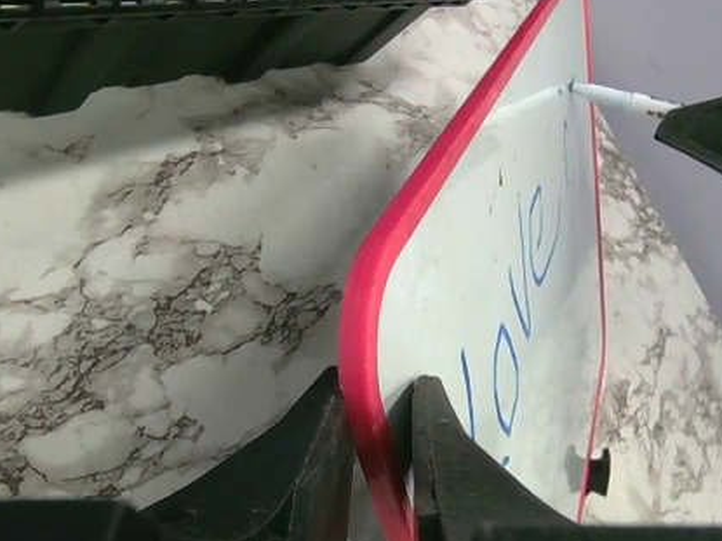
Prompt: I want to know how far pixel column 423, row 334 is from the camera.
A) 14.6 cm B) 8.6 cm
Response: A) 14.6 cm

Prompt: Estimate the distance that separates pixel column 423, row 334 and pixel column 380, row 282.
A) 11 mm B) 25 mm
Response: B) 25 mm

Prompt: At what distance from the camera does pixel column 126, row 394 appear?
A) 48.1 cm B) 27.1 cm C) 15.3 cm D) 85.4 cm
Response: B) 27.1 cm

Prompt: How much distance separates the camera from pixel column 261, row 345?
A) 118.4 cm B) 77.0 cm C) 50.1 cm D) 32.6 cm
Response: D) 32.6 cm

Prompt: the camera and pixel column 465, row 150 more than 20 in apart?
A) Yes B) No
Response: B) No

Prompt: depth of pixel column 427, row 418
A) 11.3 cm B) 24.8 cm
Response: A) 11.3 cm

